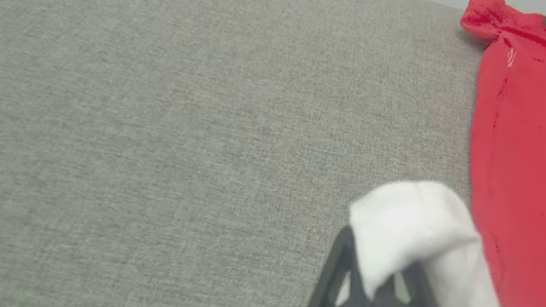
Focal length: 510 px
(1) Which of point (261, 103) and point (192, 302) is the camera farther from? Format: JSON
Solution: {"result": "point (261, 103)"}
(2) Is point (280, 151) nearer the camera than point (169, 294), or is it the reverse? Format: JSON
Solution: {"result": "point (169, 294)"}
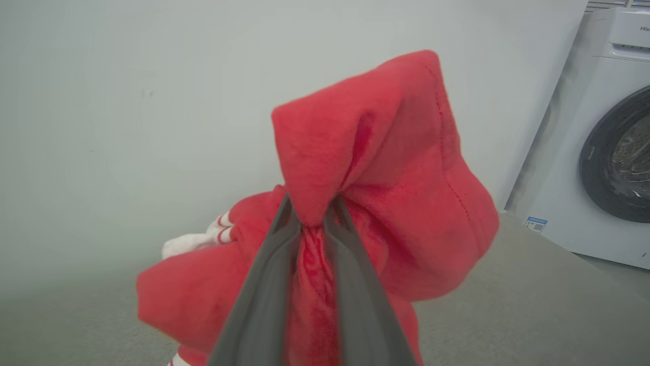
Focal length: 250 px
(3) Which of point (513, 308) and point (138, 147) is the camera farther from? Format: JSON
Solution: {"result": "point (138, 147)"}
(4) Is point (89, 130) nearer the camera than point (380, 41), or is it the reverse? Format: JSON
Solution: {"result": "point (89, 130)"}
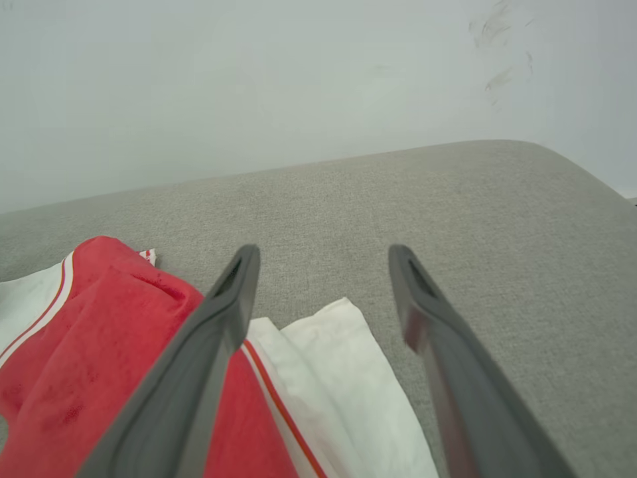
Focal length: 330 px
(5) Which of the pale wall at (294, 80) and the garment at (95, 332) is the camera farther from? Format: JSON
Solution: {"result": "pale wall"}
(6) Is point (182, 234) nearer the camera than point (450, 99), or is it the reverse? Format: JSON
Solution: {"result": "point (182, 234)"}
